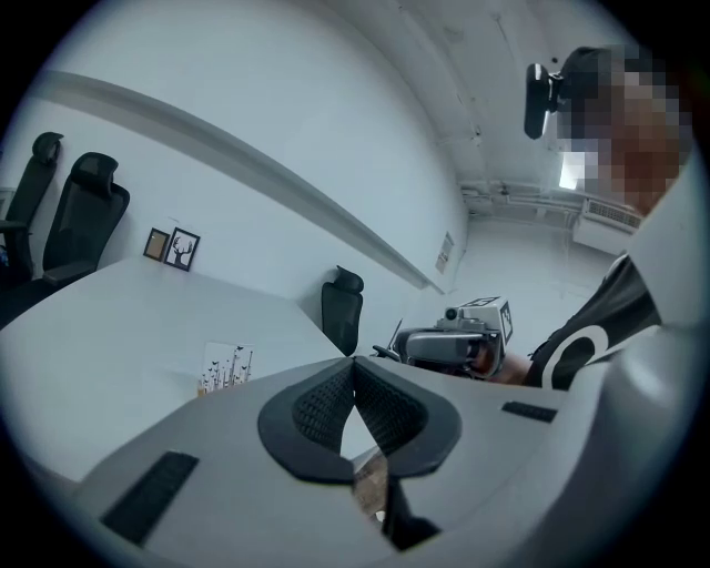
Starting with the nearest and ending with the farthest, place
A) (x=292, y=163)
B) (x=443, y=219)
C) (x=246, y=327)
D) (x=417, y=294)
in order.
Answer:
(x=246, y=327), (x=292, y=163), (x=443, y=219), (x=417, y=294)

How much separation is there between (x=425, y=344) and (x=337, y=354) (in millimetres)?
577

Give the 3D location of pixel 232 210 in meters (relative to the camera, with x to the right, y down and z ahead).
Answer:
(-0.662, -0.389, 0.759)

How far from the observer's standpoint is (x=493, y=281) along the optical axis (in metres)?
2.18

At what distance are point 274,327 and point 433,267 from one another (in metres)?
1.97

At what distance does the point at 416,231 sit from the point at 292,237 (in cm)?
119.9

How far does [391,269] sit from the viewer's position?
1710 mm

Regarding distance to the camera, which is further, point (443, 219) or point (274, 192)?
point (443, 219)

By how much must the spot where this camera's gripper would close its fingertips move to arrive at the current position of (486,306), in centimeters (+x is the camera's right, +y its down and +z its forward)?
(16.5, -2.0, 7.4)

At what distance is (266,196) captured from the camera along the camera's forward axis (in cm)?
85.1

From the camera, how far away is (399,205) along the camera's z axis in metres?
1.35

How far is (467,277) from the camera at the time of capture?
246.5cm

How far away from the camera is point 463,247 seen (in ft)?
8.54

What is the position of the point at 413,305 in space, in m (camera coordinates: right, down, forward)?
(0.818, 0.336, 2.206)

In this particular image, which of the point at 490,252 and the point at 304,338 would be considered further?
the point at 490,252

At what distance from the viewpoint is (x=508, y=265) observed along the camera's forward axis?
2.07 metres

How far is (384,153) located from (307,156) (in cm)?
65.8

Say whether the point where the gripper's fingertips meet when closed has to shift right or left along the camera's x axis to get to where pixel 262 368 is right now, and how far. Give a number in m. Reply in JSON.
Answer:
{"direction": "left", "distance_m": 0.252}

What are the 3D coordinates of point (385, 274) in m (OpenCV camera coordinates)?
(0.324, -0.068, 1.677)

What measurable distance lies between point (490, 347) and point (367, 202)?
3.819 feet

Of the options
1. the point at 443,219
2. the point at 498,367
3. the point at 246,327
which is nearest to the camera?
the point at 498,367

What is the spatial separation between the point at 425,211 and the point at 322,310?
1.46 m

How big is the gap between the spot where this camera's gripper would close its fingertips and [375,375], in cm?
2.7

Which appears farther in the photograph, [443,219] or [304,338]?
[443,219]

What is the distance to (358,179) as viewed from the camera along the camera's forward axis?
3.390 ft

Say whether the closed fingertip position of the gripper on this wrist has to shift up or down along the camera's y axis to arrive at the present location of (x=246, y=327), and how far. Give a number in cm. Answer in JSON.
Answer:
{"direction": "down", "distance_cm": 11.6}

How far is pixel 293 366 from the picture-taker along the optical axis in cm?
46.2
